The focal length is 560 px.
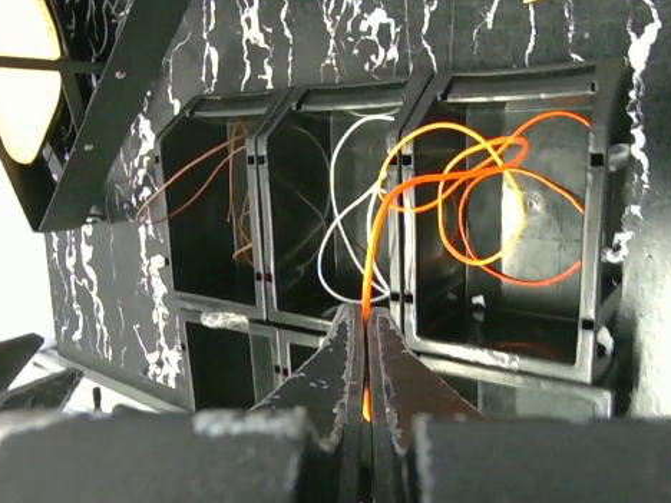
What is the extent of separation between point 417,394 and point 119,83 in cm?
51.3

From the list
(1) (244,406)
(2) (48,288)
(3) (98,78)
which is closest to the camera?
(1) (244,406)

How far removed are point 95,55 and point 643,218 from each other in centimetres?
57.1

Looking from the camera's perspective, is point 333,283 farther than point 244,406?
Yes

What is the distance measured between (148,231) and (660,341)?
0.518 meters

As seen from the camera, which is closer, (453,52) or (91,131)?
(453,52)

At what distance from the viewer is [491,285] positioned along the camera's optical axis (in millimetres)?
407

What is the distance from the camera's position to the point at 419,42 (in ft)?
1.339

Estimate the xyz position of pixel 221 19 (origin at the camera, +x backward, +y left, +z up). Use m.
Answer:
(-0.519, 0.104, 0.213)

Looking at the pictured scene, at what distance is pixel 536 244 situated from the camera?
381 millimetres

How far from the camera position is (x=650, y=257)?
34.2 centimetres

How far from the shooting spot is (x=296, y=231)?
447 mm

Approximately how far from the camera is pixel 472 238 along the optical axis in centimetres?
40.8

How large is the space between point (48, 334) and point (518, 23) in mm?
757

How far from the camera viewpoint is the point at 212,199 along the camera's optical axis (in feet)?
1.733

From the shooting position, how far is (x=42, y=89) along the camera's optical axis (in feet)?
2.029

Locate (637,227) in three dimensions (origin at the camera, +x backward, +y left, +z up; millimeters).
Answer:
(-343, -192, 15)

